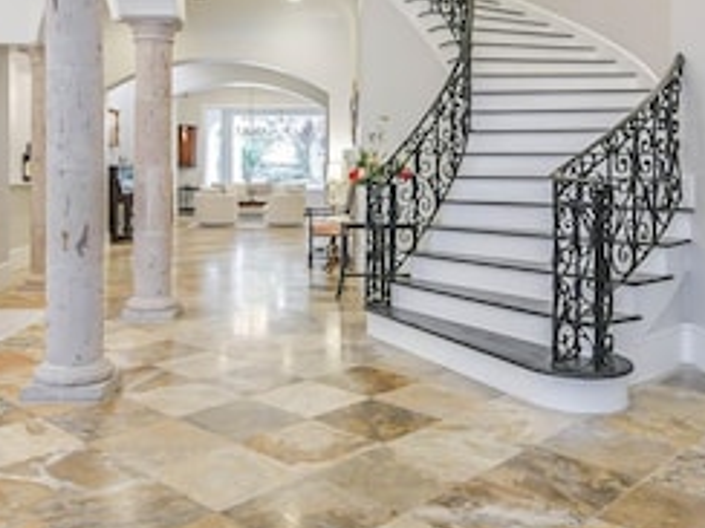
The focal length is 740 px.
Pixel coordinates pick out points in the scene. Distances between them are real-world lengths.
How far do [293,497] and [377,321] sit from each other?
2.46 meters

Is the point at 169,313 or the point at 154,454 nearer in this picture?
the point at 154,454

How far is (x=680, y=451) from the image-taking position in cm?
318

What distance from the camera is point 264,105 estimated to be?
1848cm

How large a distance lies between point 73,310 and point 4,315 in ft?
8.24

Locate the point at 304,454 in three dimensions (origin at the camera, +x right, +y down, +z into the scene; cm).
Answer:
(-20, 74, 308)

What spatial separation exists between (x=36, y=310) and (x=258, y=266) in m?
2.94

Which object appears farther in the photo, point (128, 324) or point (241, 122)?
point (241, 122)

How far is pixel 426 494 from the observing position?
2736mm

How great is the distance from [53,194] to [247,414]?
57.3 inches

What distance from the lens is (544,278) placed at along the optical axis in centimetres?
458

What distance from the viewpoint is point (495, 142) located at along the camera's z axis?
227 inches

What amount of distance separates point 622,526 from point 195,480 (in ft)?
4.76

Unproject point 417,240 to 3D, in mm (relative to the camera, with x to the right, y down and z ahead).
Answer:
(442, -196, 5376)

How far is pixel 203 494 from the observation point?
2.69 metres

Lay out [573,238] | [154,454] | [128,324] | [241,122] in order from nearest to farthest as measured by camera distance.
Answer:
1. [154,454]
2. [573,238]
3. [128,324]
4. [241,122]

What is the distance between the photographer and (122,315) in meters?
5.61

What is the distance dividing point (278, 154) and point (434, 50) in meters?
12.3

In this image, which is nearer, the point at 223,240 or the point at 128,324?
the point at 128,324

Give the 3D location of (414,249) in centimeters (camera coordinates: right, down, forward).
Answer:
(42, -14, 542)

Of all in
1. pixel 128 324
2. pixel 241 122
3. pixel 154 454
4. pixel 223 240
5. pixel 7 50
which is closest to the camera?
pixel 154 454

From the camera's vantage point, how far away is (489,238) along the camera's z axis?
4963mm

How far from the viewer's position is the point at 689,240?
14.3 ft
